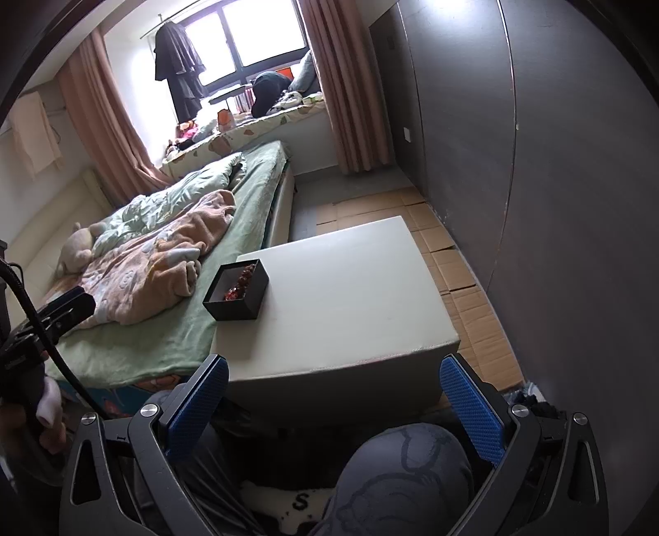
- More than 93 inches between the camera and the surface at (367, 213)? Return JSON.
- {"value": false}
- What's the as-the-crow-flies distance from the white low table located at (342, 289) to the small black box located at (238, 296) in inches? Roughly is fine. Return JSON.
- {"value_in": 8}
- Is the white low table located at (342, 289) at a shallower depth than the surface at (490, 260)? Return JSON.
- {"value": true}
